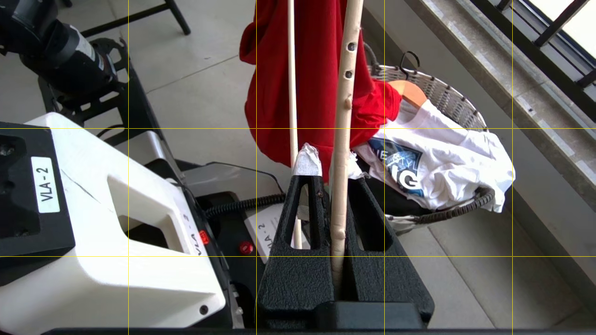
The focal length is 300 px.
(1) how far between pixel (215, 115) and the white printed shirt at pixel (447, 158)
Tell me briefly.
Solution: Around 75.9 centimetres, point to point.
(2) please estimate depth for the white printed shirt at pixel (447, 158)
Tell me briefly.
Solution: Maybe 57.6 centimetres.
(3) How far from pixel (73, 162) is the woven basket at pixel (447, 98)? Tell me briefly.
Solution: Roughly 67.6 centimetres in a straight line.
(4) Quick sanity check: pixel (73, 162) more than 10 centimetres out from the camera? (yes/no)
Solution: Yes.
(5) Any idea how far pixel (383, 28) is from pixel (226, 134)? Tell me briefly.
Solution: Just about 66.1 centimetres.
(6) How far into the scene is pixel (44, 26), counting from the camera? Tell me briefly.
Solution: Depth: 39.8 centimetres.
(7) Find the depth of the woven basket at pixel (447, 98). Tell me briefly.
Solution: About 66.1 centimetres from the camera.
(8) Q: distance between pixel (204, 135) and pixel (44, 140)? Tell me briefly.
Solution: Straight line: 83.4 centimetres.
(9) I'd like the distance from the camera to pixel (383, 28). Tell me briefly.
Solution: Somewhere near 105.8 centimetres.
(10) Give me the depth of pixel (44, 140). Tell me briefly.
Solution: About 20.1 centimetres.
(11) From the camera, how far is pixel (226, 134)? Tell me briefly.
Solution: It's about 101.5 centimetres away.
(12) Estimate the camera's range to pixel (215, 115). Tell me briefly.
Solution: Approximately 104.5 centimetres.
